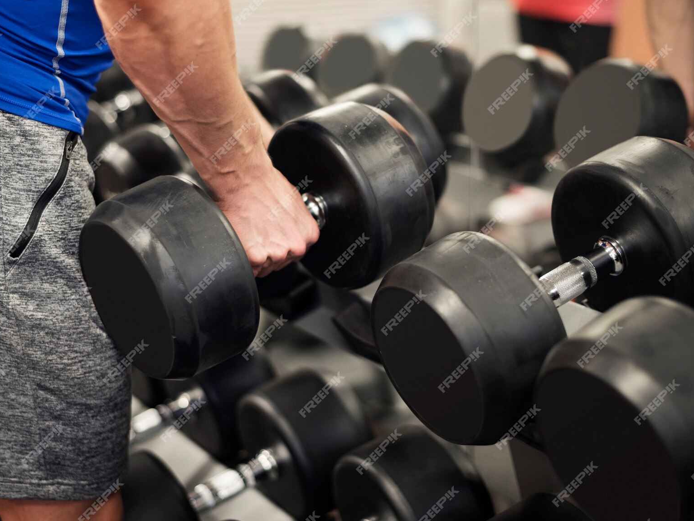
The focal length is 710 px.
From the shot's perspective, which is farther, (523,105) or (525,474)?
(523,105)

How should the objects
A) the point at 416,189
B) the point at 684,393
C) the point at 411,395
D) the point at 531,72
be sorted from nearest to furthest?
the point at 684,393, the point at 411,395, the point at 416,189, the point at 531,72

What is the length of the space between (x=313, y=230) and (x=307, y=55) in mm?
1590

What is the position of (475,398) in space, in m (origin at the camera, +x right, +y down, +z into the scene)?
(0.13, 0.14, 0.72)

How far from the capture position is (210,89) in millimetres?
805

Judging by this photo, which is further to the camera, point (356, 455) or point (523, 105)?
point (523, 105)

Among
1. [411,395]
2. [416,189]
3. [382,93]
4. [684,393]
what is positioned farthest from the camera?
[382,93]

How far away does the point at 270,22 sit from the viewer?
12.4ft

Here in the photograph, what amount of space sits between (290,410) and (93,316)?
1.41 feet

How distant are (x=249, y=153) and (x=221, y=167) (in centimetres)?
4

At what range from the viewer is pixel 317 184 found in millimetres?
1032

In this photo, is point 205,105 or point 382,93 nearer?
point 205,105

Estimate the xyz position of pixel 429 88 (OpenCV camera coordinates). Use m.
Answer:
(0.23, -0.47, 1.94)

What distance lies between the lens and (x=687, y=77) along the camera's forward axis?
1327 mm

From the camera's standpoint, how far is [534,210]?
7.34ft

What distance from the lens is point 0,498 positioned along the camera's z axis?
0.92m

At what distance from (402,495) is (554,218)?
44 centimetres

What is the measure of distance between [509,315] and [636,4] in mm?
1983

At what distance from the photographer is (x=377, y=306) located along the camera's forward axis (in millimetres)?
802

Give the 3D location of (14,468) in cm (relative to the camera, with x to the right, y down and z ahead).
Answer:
(-42, 26, 89)

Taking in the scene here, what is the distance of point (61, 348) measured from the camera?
0.88 metres

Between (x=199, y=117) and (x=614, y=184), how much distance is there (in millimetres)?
500

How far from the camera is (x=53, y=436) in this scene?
90cm
